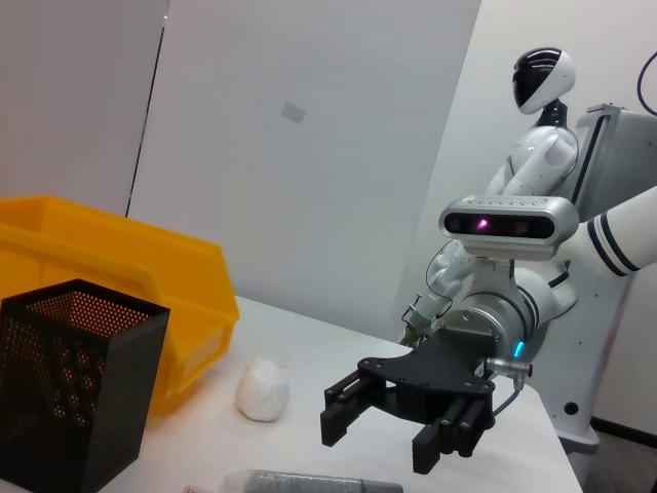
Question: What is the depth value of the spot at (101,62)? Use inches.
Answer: ~28.3 in

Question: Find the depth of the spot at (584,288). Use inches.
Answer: ~75.4 in

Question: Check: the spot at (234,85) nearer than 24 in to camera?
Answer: No

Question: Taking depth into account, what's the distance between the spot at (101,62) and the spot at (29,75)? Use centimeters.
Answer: ~12.7 cm

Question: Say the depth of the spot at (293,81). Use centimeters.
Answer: ~83.0 cm

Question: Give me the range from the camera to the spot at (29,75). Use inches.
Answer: ~23.8 in

